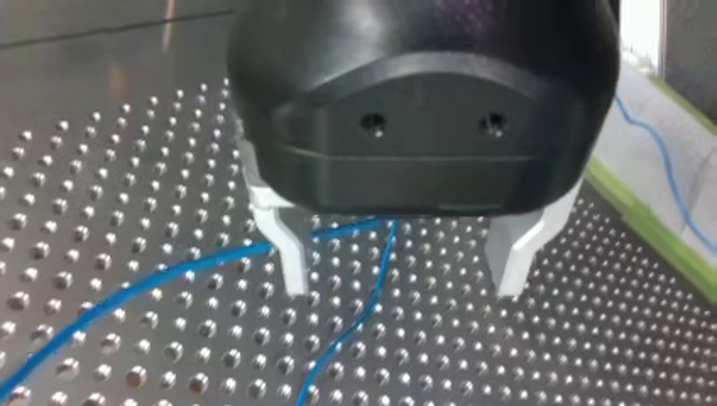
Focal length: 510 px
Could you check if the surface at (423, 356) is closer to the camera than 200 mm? No.
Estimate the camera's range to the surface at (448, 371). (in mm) 307 mm.
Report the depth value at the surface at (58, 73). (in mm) 305 mm.
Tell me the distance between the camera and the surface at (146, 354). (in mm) 241 mm.
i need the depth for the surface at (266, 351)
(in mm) 266 mm.
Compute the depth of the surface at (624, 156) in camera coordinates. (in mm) 545 mm.
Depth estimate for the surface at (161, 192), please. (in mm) 291 mm.
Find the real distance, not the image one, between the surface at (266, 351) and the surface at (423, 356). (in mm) 96 mm.
